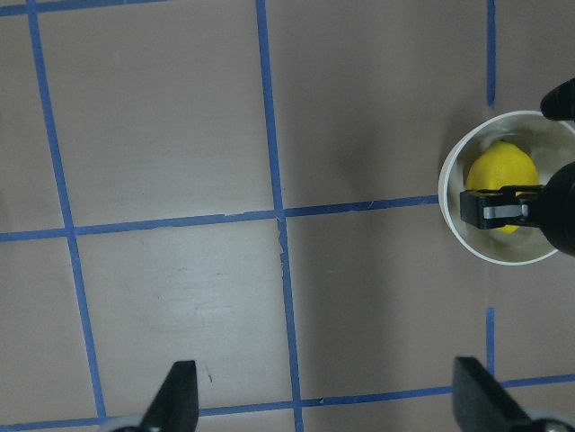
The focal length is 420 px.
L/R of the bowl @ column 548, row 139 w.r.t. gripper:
Right
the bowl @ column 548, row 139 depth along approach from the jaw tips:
27.6 cm
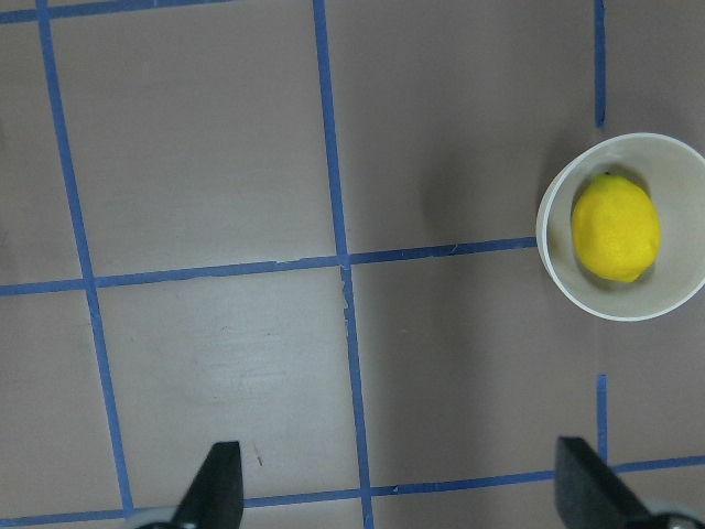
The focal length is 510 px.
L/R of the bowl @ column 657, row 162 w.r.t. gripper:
Right
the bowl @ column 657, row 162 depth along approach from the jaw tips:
28.1 cm
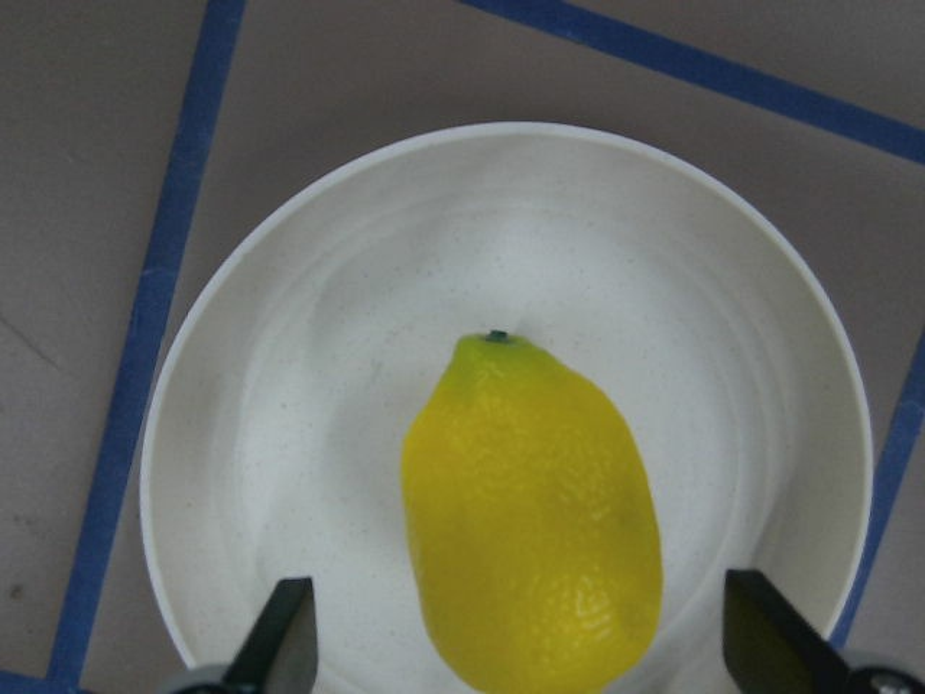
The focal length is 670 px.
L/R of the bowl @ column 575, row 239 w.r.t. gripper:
Right
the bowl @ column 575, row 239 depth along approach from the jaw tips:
4.2 cm
